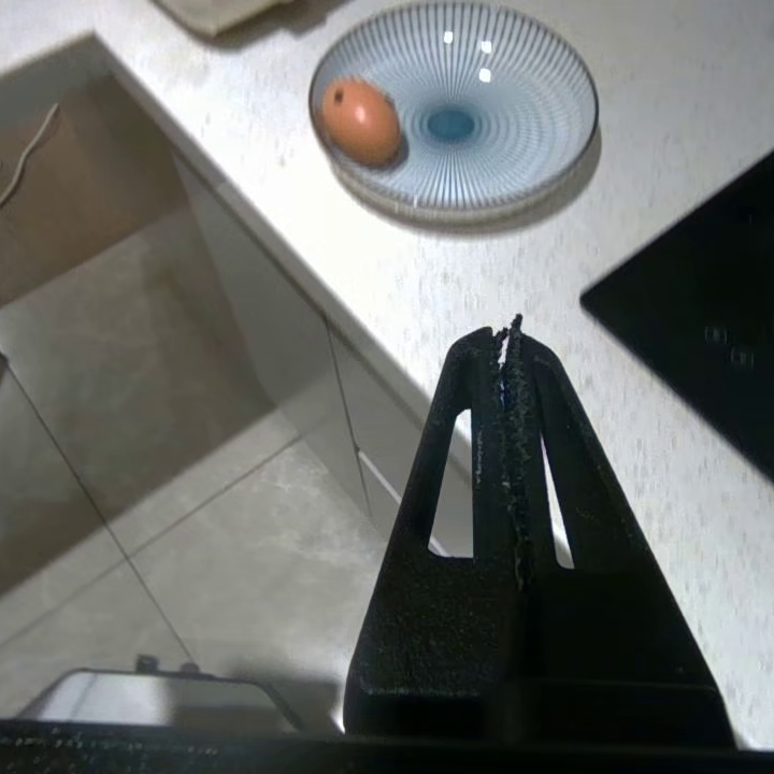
[INFO] the striped plate z distance from camera: 18.4in
[INFO] grip width for the egg: 2.1in
